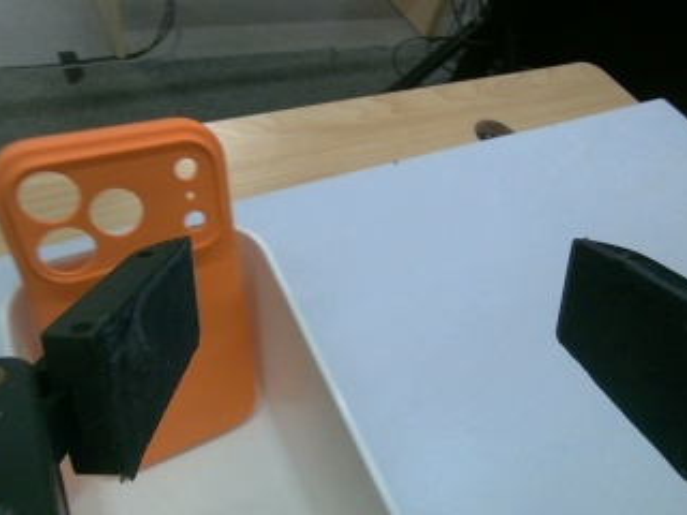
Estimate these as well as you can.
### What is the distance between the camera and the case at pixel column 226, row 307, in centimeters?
20.1cm.

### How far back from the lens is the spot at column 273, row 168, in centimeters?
38.1cm.

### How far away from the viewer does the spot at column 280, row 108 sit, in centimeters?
145.7cm.

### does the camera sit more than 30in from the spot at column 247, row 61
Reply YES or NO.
YES.

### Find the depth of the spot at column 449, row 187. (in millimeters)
387mm.

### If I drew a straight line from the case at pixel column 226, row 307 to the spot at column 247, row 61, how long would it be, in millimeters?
1538mm.

